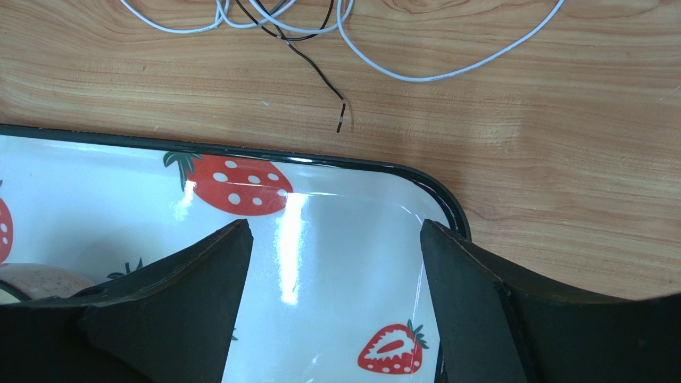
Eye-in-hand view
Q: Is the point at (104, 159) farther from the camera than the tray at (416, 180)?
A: Yes.
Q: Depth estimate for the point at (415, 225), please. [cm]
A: Around 18.7 cm.
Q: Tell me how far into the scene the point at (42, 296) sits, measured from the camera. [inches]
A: Around 6.6 in.
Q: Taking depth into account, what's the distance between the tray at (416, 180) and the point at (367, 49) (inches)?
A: Around 3.1 in.
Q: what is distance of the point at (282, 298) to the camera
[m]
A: Around 0.208 m.
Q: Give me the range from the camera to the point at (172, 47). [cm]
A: Around 20.9 cm.
